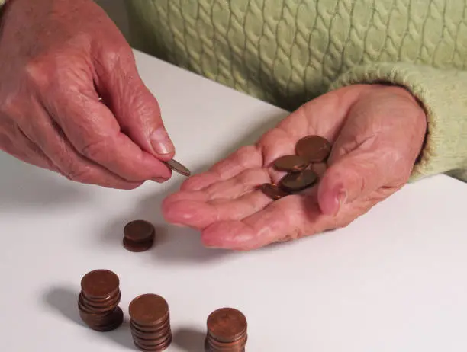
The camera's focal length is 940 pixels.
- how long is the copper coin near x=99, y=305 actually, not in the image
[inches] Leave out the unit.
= 0.8
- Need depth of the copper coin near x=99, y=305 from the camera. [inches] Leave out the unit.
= 18.5
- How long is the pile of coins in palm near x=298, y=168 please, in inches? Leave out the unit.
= 1.9
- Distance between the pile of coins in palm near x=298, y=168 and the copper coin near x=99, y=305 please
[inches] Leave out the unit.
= 6.0
